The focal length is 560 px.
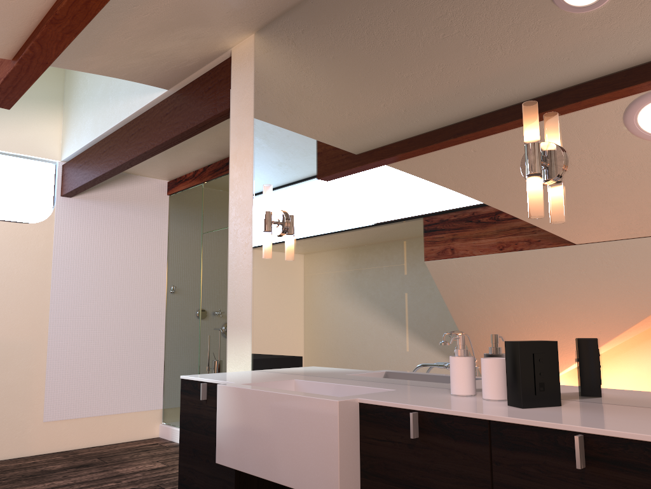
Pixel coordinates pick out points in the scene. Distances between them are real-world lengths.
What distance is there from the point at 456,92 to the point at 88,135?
3.60 m

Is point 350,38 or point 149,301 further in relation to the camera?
point 149,301

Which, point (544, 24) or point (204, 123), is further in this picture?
point (204, 123)

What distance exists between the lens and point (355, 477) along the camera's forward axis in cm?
157

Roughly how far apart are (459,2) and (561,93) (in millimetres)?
557

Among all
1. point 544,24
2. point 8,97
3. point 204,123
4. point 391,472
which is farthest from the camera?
point 204,123

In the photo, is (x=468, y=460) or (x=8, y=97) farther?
(x=8, y=97)

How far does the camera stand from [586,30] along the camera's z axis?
1.58 meters

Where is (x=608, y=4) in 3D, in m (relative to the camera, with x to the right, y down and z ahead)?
(0.77, -0.72, 1.54)

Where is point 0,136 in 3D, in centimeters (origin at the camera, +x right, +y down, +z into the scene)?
(-272, -109, 473)

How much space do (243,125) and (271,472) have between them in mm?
1767

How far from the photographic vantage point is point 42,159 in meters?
4.94

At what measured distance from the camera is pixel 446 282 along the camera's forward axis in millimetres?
1831

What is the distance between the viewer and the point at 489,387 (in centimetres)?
153

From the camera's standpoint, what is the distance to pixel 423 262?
191 cm

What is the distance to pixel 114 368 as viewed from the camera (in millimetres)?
5166

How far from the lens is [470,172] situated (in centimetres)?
180

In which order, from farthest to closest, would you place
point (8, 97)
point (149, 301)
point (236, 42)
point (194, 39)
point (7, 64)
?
point (149, 301), point (236, 42), point (194, 39), point (8, 97), point (7, 64)

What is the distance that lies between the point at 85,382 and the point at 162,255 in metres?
1.37

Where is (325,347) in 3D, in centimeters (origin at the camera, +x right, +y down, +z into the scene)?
(0, 32, 224)

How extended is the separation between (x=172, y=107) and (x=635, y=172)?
2.81m

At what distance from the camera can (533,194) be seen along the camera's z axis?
60.8 inches

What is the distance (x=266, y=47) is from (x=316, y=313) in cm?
137
